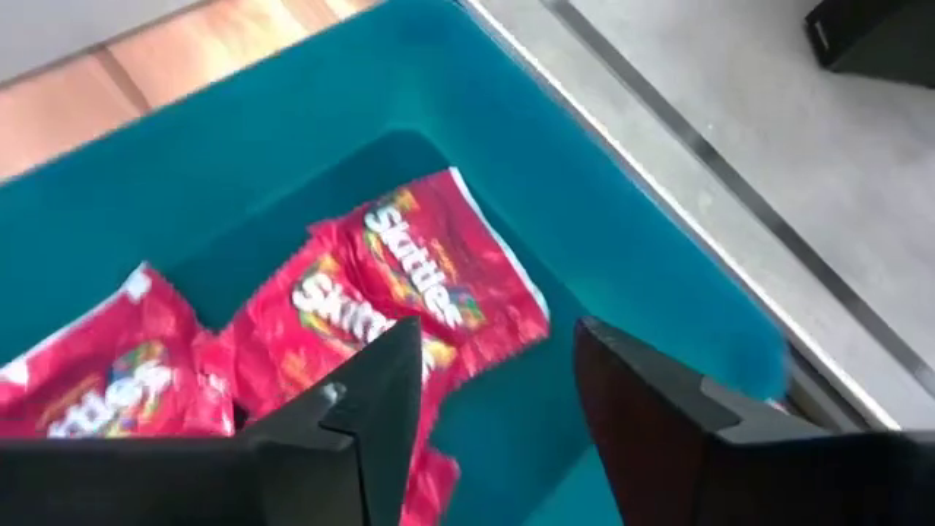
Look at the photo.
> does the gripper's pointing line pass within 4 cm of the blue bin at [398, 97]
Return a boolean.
False
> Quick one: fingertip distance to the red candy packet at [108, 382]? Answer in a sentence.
Measured at the fingertips, my distance to the red candy packet at [108, 382] is 13.8 cm.
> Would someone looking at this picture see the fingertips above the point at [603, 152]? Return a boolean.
False.
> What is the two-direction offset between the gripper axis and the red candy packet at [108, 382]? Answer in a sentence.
The in-plane displacement from the gripper axis to the red candy packet at [108, 382] amounts to 12.8 cm left and 3.6 cm down.
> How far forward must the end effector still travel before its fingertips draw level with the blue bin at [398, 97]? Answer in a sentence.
Looking down the gripper's axis, the fingertips are behind the blue bin at [398, 97] by 12.7 cm.
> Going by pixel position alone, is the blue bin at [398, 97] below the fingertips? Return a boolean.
False.
